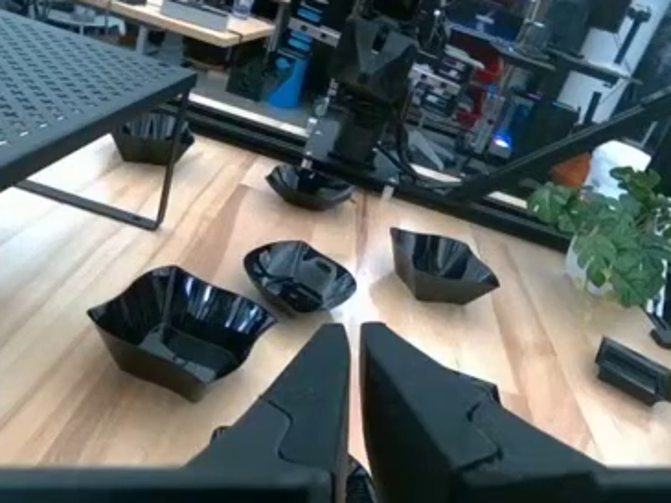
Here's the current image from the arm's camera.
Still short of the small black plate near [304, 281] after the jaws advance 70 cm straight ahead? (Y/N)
N
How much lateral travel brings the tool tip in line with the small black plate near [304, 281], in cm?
1.0 cm left
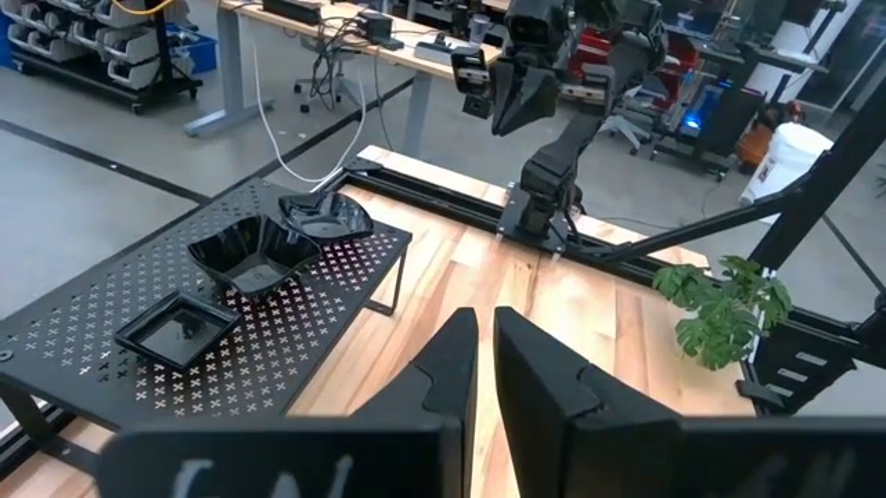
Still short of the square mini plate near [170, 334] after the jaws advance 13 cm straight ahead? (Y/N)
Y
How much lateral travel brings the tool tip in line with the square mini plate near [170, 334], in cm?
22.6 cm left
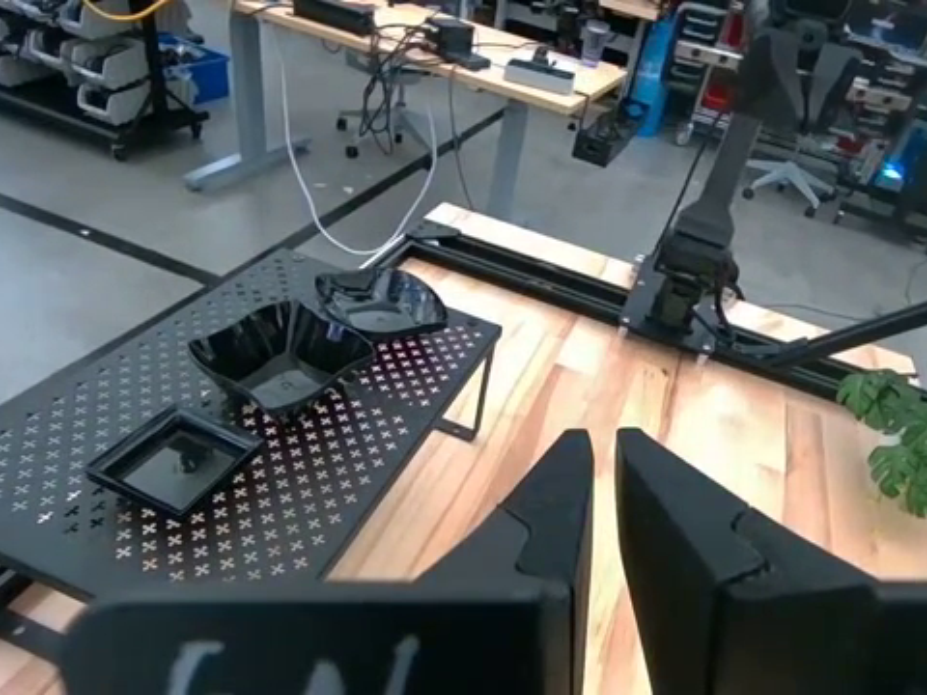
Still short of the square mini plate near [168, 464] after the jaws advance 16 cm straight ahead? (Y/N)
Y
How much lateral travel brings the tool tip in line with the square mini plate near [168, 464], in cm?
22.4 cm left
